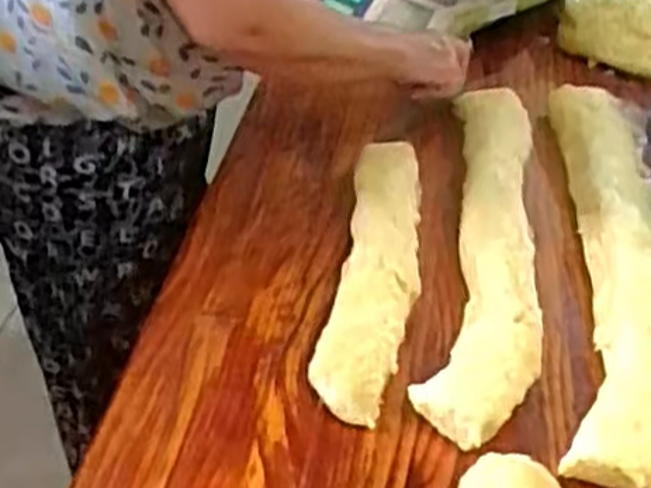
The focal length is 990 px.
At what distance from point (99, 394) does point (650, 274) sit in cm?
67.3

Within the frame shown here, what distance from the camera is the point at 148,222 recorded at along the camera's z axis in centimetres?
110.4

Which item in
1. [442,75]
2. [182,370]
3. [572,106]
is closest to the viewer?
[182,370]

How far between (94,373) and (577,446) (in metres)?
0.64

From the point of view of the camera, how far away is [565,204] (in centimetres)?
108.1

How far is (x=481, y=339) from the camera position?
848 mm

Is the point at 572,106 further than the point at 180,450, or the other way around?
the point at 572,106

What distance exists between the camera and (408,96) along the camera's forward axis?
1202 millimetres

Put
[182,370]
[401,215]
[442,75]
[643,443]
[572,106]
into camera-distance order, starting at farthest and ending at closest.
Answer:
[572,106]
[442,75]
[401,215]
[182,370]
[643,443]

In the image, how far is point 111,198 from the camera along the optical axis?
1065 mm

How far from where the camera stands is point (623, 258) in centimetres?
95.3

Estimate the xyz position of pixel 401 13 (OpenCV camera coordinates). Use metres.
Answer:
(0.110, -0.334, 1.428)

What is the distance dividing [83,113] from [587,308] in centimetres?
52.6

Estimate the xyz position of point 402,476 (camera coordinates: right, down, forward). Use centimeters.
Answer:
(6.0, 17.9, 75.9)

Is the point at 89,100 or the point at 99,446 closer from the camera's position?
the point at 99,446

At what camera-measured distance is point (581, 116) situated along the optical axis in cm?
122.5

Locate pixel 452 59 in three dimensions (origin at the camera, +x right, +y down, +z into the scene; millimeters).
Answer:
(153, -222, 1185)

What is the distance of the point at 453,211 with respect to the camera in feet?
3.54

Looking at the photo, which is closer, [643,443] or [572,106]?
[643,443]

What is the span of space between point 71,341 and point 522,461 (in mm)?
619

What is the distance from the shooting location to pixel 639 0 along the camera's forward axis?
147.6 cm

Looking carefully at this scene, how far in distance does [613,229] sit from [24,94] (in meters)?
0.60

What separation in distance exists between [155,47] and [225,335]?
0.28 metres
